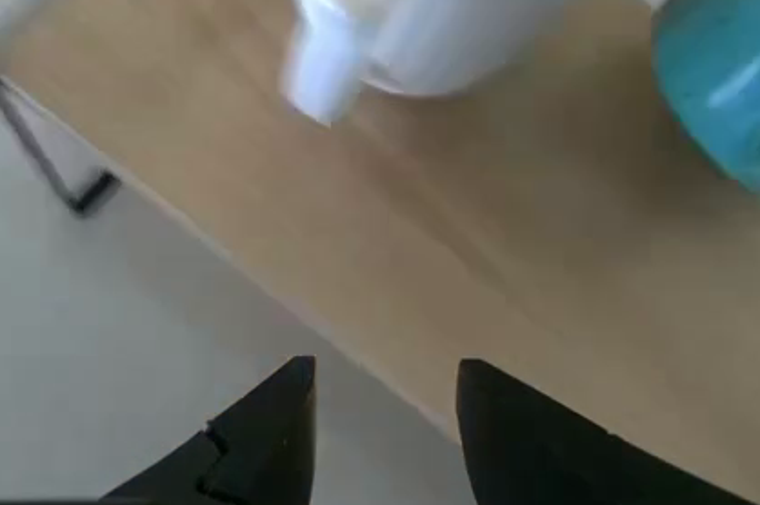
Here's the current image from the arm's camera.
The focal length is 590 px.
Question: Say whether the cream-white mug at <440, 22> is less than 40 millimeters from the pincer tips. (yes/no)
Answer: No.

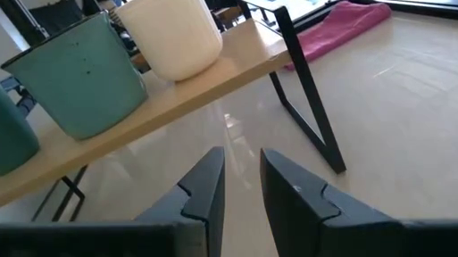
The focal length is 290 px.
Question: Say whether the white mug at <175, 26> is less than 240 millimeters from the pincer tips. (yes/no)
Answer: Yes.

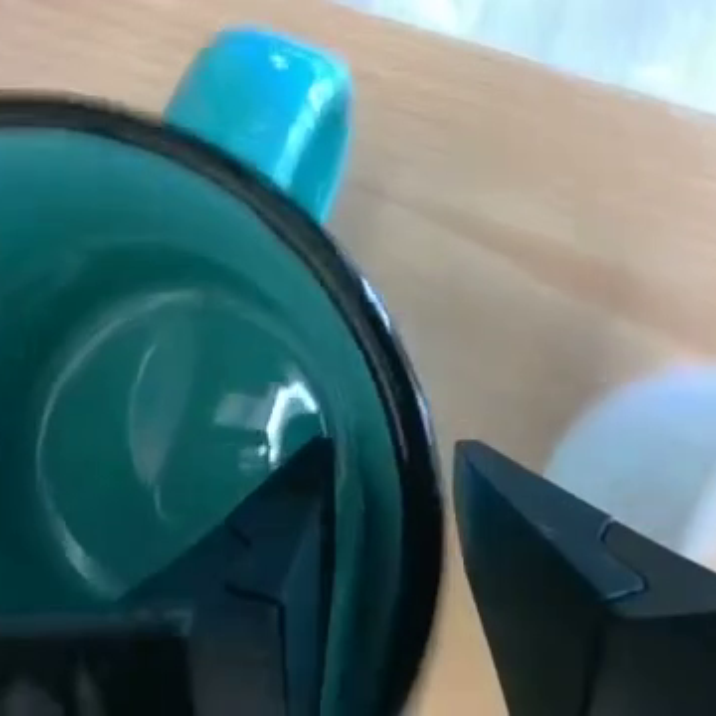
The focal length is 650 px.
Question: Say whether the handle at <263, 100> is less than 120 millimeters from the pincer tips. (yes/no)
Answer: Yes.

